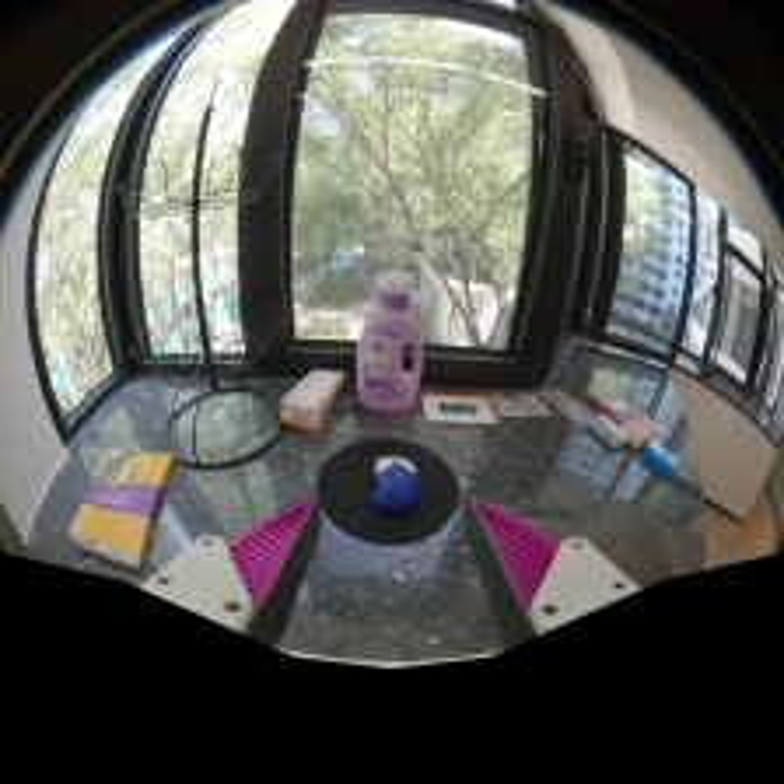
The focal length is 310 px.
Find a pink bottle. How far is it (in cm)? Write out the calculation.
Pixel: (383, 383)
Edge pixels: (390, 274), (390, 411)
Size in pixels = 411 - 274 = 137 px
Real size ~ 26.5 cm
Depth = focal length * real size / size in pixels = 310 * 26.5 / 137 = 60.0 cm
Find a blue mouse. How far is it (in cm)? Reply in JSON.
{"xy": [397, 488], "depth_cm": 39.2}
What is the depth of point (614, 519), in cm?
38.0
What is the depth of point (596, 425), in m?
0.618
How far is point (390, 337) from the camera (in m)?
0.549
